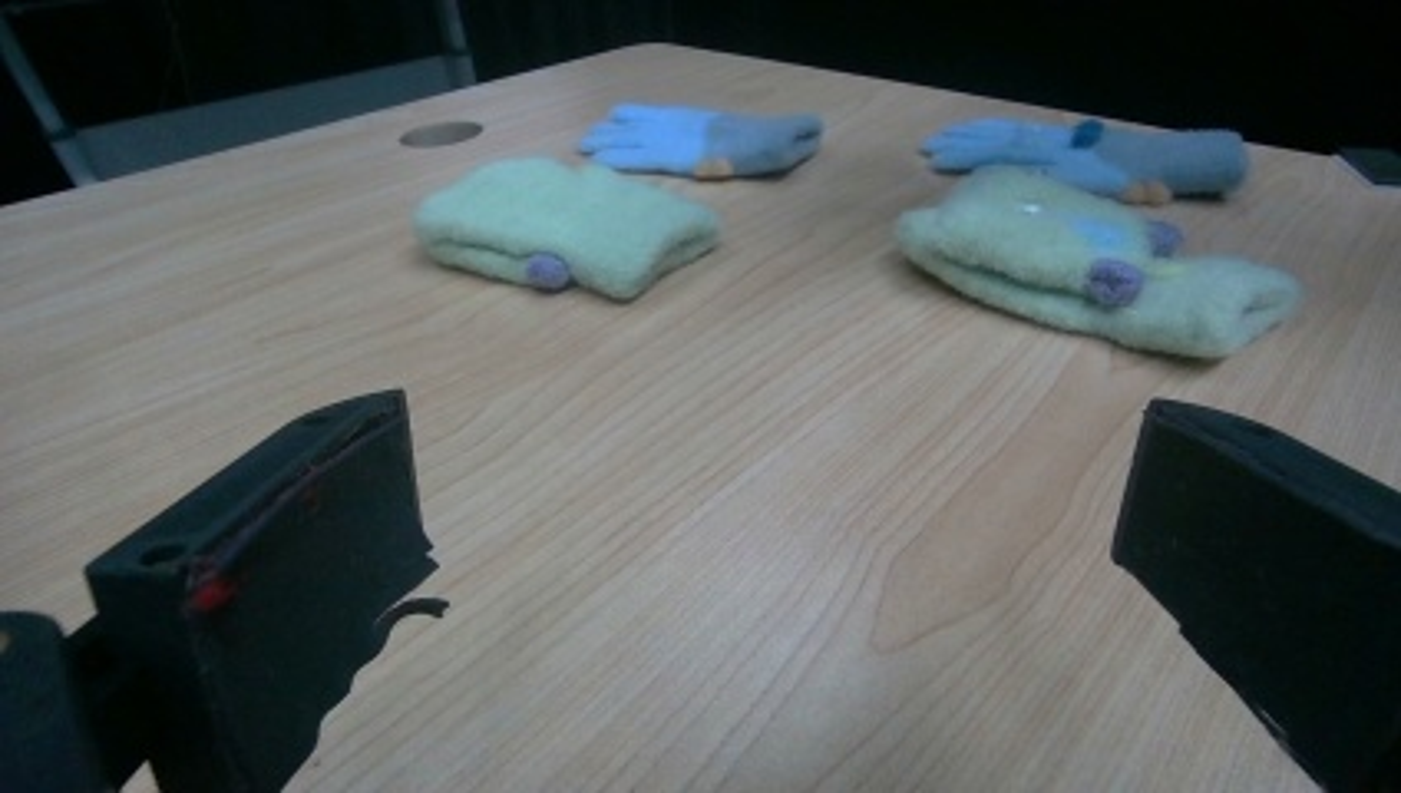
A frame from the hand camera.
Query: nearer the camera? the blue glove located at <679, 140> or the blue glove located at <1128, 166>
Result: The blue glove located at <1128, 166>.
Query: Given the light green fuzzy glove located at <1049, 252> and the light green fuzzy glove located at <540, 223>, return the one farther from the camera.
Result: The light green fuzzy glove located at <540, 223>.
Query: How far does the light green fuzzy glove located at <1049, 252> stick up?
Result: 3.1 cm.
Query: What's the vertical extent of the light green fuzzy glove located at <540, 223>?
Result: 2.5 cm.
